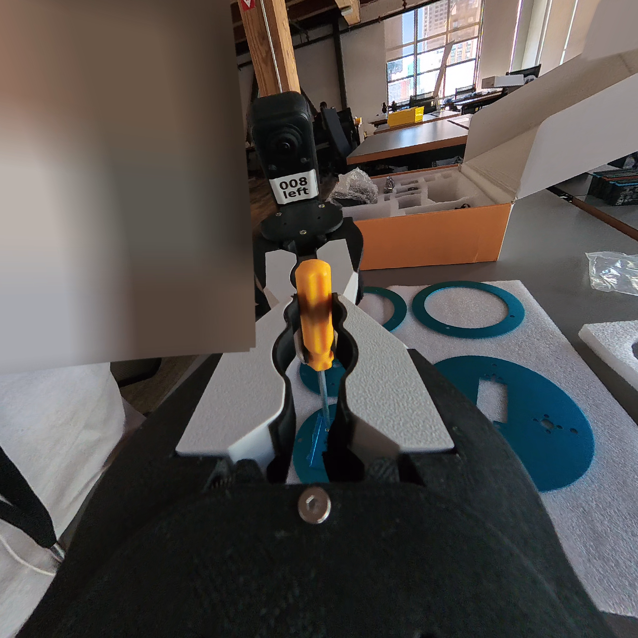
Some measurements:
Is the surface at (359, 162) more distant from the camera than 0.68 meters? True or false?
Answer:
True
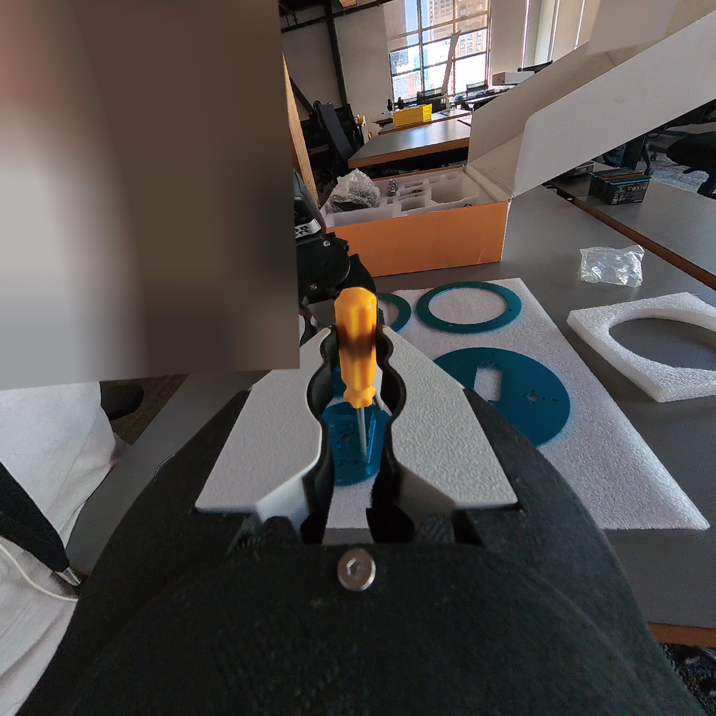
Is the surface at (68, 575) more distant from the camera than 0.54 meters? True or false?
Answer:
False
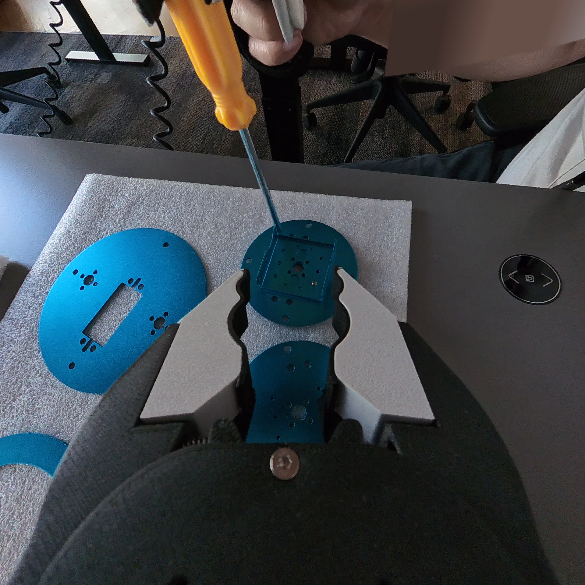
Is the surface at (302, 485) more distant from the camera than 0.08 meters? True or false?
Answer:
False
